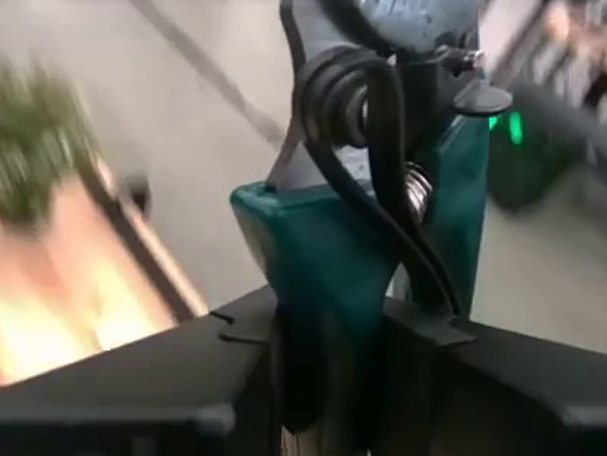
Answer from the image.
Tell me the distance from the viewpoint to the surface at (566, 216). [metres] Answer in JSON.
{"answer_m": 2.81}
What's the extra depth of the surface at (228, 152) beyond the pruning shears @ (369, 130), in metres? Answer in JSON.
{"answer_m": 2.33}
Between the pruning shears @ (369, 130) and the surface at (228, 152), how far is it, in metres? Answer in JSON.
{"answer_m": 2.39}
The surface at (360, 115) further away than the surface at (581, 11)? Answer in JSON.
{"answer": false}
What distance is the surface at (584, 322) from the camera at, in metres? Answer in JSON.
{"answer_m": 2.23}
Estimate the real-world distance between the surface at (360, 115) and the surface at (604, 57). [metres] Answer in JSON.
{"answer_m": 2.44}
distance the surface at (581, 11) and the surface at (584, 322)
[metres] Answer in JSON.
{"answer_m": 1.35}
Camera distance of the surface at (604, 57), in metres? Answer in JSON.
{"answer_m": 2.09}
